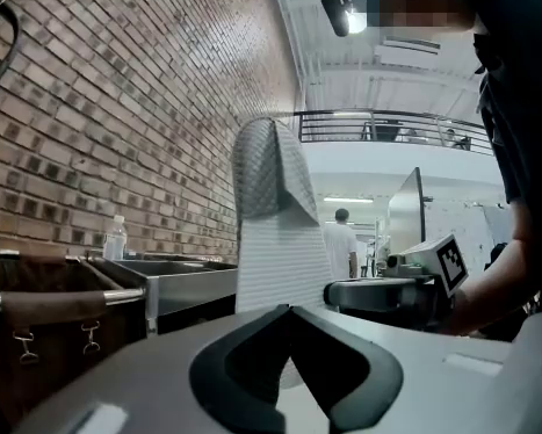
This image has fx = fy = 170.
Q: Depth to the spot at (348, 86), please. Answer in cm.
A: about 368.3 cm
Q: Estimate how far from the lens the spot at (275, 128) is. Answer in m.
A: about 0.209 m
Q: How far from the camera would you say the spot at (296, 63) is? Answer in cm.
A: about 326.9 cm
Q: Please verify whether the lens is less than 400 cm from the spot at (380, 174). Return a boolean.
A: true
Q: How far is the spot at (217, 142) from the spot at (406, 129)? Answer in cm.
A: about 344.2 cm
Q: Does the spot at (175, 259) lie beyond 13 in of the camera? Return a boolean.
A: true
